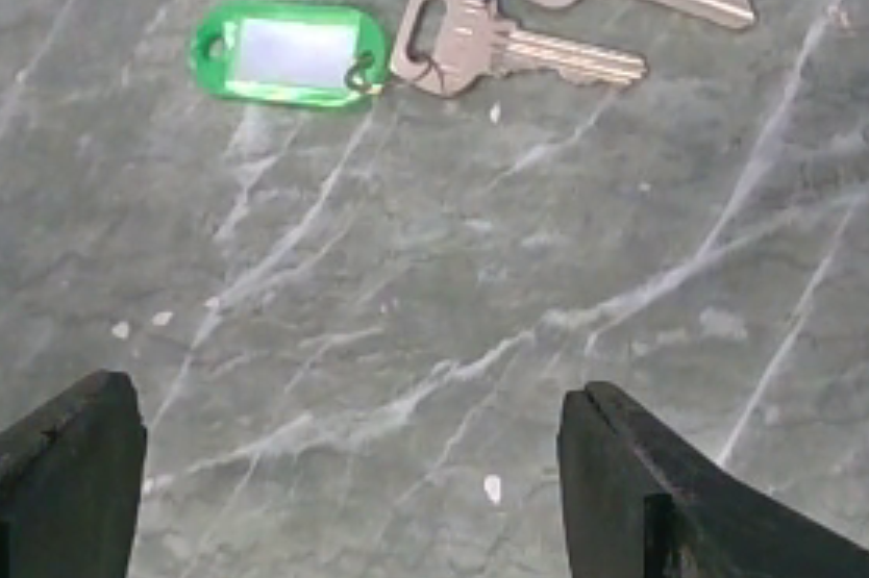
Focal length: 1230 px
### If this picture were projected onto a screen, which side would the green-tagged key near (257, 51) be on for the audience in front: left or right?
Left

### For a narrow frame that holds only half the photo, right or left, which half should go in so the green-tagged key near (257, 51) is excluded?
Right

